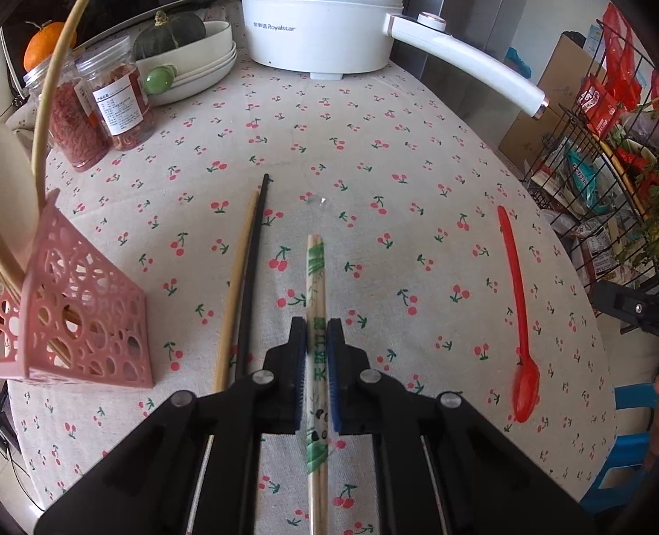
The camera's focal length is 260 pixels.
In this photo, of the spot at pixel 208,323 and the spot at pixel 313,464, the more distant one is the spot at pixel 208,323.
In the real scene, the spot at pixel 158,270 and the spot at pixel 313,464 are separated by 15 cm, point to point.
From the viewpoint of this photo, the spot at pixel 404,193 is 20 cm away.
The distance from the camera to the spot at pixel 371,407 is 7 cm.
Comparing how far the spot at pixel 97,299 and the spot at pixel 374,68 are from the camera, the farther is the spot at pixel 374,68.
A string stretched from the spot at pixel 371,407 to the spot at pixel 404,193 would measure 18 cm.
